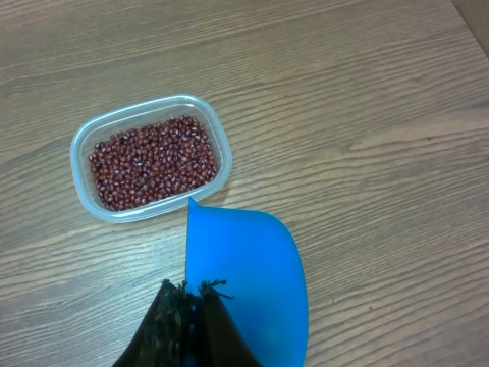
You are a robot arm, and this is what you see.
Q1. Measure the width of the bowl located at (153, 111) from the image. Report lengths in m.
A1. Looks like 0.16 m.

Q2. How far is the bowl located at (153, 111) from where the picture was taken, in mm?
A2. About 364 mm from the camera.

